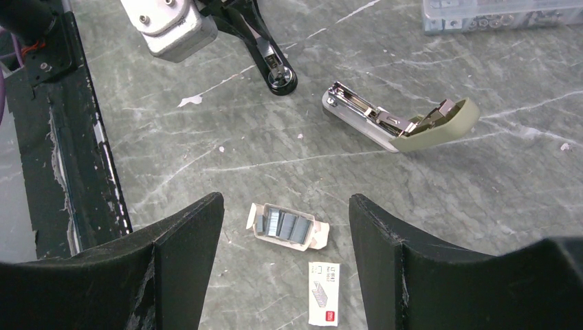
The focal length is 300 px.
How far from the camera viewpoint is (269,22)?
0.40 metres

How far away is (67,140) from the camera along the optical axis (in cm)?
39.3

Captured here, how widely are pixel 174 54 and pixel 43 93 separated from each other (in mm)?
363

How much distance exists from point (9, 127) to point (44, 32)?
148 millimetres

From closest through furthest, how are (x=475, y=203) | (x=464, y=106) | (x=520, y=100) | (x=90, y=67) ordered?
1. (x=464, y=106)
2. (x=475, y=203)
3. (x=520, y=100)
4. (x=90, y=67)

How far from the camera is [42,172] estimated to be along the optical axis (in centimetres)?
38.2

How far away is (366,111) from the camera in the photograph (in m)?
0.32

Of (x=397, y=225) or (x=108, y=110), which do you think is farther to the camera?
(x=108, y=110)

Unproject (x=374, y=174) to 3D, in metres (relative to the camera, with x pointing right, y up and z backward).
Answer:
(0.082, -0.011, -0.316)

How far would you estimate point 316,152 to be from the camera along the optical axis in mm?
334

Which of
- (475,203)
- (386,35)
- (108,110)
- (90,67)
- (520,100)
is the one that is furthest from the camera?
(90,67)

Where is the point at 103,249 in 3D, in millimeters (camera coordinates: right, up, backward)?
(-54, -24, -82)

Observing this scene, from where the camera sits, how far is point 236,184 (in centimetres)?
33.9

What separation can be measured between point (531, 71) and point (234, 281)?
388 mm

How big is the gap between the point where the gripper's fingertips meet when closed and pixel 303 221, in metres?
0.17

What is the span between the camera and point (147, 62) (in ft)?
1.35

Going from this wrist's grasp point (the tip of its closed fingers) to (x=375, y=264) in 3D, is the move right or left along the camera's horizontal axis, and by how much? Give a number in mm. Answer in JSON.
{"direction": "right", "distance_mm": 32}

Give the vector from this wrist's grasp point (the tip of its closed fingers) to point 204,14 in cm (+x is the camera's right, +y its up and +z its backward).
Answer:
(-5.2, 11.2, -3.6)

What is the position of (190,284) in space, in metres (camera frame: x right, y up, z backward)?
(-0.038, -0.043, -0.107)

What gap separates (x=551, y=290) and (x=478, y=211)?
29.4cm

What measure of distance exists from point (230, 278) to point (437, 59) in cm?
33.4

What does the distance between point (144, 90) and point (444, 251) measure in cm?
42.4

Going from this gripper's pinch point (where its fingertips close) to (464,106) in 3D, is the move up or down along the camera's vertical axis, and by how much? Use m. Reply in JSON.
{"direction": "up", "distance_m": 0.058}

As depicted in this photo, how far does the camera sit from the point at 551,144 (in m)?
0.29

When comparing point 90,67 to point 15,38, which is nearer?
point 90,67

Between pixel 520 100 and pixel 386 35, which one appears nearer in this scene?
pixel 520 100

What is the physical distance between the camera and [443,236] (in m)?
0.29
